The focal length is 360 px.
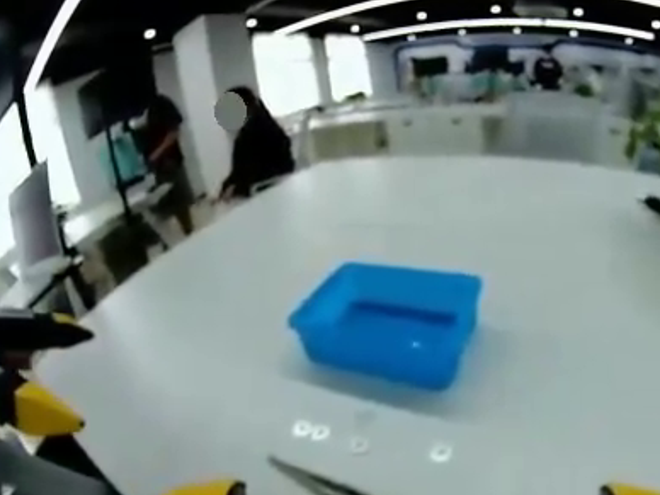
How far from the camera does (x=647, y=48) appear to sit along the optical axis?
2.89 m

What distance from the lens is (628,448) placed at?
0.562 feet

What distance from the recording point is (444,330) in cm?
35.5

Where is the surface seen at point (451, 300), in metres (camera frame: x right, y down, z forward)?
(0.129, 0.056, 0.367)

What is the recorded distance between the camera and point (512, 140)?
1.43m

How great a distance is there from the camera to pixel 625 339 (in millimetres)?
270

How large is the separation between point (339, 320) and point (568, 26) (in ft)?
18.07

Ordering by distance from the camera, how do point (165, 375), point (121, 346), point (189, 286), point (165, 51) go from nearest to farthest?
point (165, 375) < point (121, 346) < point (189, 286) < point (165, 51)

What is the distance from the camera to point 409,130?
2.65 metres

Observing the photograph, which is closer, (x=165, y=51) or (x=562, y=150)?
(x=562, y=150)

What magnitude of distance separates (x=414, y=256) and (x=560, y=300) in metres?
0.23

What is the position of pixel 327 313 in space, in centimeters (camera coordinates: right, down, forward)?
(-0.4, 7.3, 39.8)

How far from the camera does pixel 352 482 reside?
0.23 metres

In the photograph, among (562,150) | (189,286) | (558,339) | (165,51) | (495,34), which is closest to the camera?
(558,339)

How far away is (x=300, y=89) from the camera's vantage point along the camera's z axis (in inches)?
197.32

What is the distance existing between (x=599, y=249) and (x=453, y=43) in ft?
17.04

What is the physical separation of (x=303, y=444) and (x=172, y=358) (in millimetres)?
254

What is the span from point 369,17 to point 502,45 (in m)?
2.03

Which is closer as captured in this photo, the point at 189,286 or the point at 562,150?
the point at 189,286

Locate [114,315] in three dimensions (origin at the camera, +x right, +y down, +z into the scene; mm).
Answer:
(-437, 108, 620)

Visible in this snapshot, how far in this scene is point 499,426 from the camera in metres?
0.24

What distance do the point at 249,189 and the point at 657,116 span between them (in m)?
1.77

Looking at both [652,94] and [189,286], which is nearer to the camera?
[189,286]
